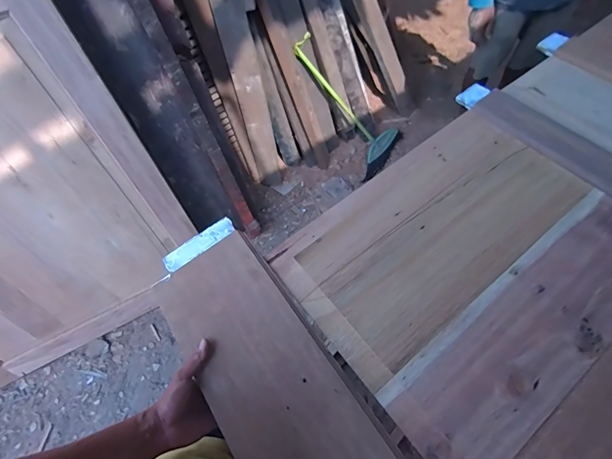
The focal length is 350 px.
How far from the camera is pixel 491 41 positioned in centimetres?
136.5

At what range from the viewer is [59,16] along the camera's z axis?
849 mm

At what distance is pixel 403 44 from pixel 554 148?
1722mm

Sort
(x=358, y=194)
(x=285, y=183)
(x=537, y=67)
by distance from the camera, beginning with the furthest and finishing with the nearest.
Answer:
(x=285, y=183) > (x=537, y=67) > (x=358, y=194)

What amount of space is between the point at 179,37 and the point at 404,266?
101.0 cm

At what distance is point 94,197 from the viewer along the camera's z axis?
1156mm

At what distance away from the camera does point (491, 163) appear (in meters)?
0.731

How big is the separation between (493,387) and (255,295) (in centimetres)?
39.9

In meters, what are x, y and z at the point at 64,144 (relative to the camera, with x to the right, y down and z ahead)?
(-0.716, -0.251, 1.035)

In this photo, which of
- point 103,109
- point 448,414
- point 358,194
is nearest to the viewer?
point 448,414

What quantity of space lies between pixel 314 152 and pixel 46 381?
152.8 cm

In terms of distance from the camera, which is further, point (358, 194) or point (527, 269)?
point (358, 194)

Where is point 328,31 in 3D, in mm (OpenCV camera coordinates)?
(94, -844, 1485)

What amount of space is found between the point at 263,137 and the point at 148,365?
1069 millimetres

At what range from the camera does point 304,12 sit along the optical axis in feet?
4.498

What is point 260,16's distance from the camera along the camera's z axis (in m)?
1.265

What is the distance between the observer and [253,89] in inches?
54.95

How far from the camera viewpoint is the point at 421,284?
610 mm

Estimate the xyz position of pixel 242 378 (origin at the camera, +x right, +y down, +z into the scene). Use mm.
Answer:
(-100, 235, 552)

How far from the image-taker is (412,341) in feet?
1.852

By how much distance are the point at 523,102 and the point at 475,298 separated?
51.9 centimetres

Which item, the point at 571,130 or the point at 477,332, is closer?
the point at 477,332

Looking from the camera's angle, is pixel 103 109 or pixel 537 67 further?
pixel 103 109
